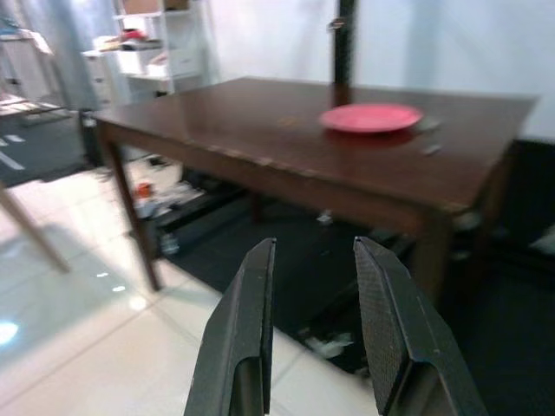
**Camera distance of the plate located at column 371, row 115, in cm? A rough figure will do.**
80 cm

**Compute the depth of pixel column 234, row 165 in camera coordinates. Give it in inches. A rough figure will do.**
26 in

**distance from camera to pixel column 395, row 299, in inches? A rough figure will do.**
3 in

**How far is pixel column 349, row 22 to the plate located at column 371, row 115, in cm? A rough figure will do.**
59 cm

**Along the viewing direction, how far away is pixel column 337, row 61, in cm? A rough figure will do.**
127 cm

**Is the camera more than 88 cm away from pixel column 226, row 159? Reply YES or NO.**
NO

